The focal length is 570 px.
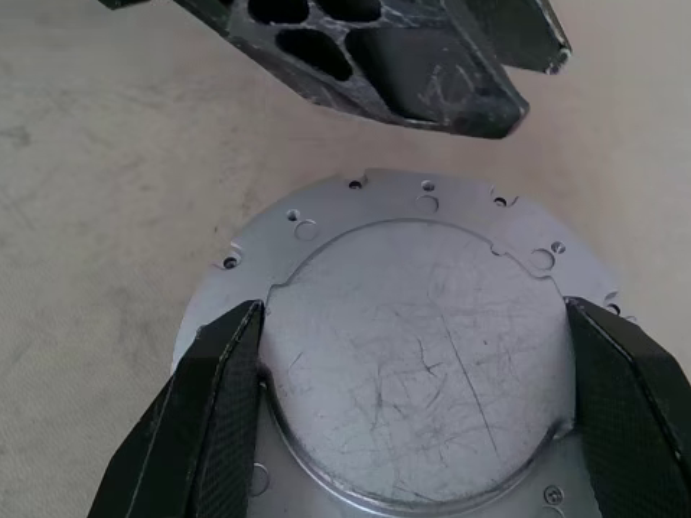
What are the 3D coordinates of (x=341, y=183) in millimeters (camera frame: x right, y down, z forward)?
(-1, -16, 118)

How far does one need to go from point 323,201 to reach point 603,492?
0.070 metres

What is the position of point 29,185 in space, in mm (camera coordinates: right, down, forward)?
(-90, -21, 162)

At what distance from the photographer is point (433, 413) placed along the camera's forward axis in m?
0.093

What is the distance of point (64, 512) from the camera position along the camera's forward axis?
11.7 centimetres

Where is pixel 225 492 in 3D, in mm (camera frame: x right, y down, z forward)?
(-16, 30, 75)

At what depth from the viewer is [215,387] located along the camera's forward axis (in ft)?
0.252

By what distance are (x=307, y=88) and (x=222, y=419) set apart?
0.174ft

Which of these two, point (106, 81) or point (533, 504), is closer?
point (533, 504)

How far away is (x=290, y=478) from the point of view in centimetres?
9.1

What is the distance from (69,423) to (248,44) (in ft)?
0.308

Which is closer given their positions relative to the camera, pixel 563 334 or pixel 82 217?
pixel 563 334

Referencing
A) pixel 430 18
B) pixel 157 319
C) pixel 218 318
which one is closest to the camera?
pixel 430 18

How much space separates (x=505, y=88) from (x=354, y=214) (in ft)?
0.150

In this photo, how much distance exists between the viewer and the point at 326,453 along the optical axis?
0.091 metres

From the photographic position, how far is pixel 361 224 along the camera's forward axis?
0.112 m

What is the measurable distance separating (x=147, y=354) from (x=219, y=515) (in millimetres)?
74

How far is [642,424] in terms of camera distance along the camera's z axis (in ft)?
0.242

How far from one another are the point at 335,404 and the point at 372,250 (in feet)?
0.099

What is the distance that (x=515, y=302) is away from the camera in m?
0.104

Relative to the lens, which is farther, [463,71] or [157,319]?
[157,319]

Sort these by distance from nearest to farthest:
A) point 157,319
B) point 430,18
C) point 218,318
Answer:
point 430,18
point 218,318
point 157,319

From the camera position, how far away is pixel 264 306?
0.103m
